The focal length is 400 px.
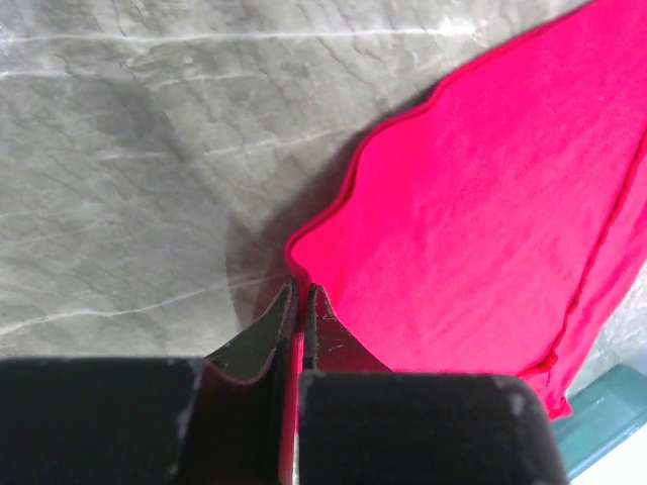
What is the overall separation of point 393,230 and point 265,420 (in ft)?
0.542

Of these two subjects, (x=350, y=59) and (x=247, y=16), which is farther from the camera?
(x=350, y=59)

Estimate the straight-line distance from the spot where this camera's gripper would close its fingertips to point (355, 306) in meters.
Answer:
0.089

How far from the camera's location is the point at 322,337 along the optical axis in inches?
3.60

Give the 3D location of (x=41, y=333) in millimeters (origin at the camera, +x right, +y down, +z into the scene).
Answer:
(-110, 35, 154)

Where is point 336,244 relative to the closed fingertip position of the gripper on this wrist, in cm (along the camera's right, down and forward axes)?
(1.3, -1.8, 4.2)

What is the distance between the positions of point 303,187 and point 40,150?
0.302 feet

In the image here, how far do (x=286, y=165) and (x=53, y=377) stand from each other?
0.133 metres

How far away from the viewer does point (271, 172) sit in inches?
6.18

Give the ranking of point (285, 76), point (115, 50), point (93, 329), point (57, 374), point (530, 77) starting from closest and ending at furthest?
point (57, 374) → point (115, 50) → point (285, 76) → point (93, 329) → point (530, 77)

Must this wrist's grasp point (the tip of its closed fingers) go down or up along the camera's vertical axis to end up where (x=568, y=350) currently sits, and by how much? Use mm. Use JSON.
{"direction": "down", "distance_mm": 110}

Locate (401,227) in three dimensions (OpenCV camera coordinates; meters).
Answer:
(0.042, -0.009, 0.210)

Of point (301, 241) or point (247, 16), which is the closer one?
point (247, 16)

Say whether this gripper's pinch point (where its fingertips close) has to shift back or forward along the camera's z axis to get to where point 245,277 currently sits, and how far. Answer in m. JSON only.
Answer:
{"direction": "forward", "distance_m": 0.035}

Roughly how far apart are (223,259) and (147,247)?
33 millimetres

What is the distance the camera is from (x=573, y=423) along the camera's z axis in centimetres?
87.3

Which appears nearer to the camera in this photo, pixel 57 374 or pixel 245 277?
pixel 57 374

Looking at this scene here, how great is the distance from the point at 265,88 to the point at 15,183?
0.083m

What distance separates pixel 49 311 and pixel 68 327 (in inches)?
0.45

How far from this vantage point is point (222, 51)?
0.123 metres

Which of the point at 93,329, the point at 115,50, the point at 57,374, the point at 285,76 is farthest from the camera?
the point at 93,329

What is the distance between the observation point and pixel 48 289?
5.68 inches

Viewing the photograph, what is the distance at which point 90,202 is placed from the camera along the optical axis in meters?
0.132

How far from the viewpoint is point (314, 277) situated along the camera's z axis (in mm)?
196

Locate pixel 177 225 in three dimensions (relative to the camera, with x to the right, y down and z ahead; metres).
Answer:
(-0.056, -0.007, 0.152)

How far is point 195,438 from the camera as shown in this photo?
3.5 centimetres

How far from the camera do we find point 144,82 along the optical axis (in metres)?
0.118
